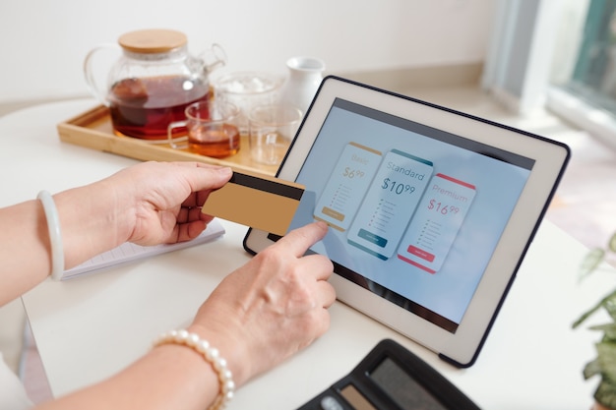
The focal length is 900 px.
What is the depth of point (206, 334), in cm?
71.5
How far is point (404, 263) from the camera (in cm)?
78.2
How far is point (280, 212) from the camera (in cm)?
84.1
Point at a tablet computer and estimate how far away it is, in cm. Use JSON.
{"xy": [418, 209], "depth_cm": 78.8}
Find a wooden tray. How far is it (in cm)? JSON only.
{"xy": [138, 148], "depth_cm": 106.0}
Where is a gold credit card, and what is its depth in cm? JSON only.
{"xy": [256, 202], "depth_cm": 85.2}
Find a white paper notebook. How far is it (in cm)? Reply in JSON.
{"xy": [139, 253], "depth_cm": 86.0}
